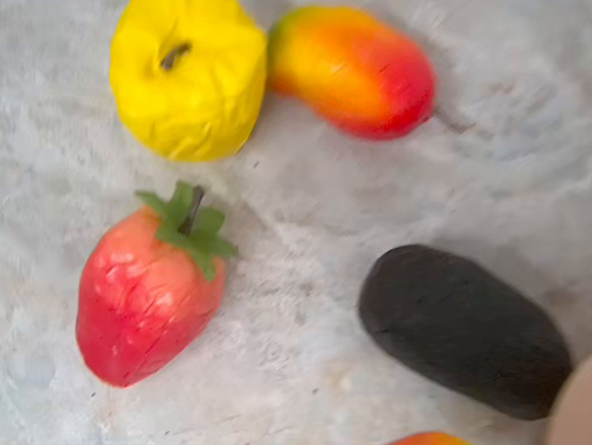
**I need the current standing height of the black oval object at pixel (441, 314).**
Roughly 1.7 in

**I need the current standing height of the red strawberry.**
Roughly 1.8 in

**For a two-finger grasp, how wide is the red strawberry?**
Roughly 2.1 in

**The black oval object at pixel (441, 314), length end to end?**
Roughly 3.4 in

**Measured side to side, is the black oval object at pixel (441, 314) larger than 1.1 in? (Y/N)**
Y

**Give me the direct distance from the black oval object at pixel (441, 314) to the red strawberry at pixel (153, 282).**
Roughly 4.4 in

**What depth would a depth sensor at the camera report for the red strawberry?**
Roughly 8.5 in

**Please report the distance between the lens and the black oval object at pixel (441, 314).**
Roughly 8.3 in

